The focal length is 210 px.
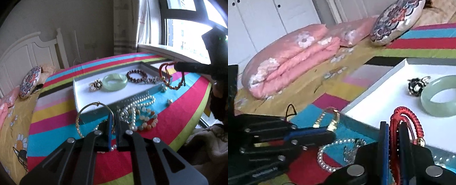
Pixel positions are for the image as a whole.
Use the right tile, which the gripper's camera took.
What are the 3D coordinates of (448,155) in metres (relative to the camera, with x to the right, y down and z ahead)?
(0.096, 0.061, 0.176)

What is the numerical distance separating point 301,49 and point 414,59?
1.098 meters

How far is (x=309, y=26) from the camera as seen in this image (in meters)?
1.493

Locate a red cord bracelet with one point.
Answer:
[411, 118]

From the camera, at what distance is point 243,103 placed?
1.390 metres

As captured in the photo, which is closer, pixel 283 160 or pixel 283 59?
pixel 283 160

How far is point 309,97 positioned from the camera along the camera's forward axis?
99.9cm

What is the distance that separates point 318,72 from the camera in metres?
1.277

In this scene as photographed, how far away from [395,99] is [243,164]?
251mm

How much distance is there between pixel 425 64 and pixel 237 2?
224.4 centimetres

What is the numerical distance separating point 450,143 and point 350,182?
0.595ft

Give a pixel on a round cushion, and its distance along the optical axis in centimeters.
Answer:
[399, 17], 95.7 centimeters

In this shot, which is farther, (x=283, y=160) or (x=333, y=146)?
(x=333, y=146)

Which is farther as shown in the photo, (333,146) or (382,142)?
(333,146)

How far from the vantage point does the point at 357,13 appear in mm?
1829

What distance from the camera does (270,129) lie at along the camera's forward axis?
0.854 ft

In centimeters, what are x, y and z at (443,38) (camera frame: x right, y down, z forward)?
(25.1, -13.5, 47.7)

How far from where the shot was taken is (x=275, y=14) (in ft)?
7.282

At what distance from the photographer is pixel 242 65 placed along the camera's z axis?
2.133 meters
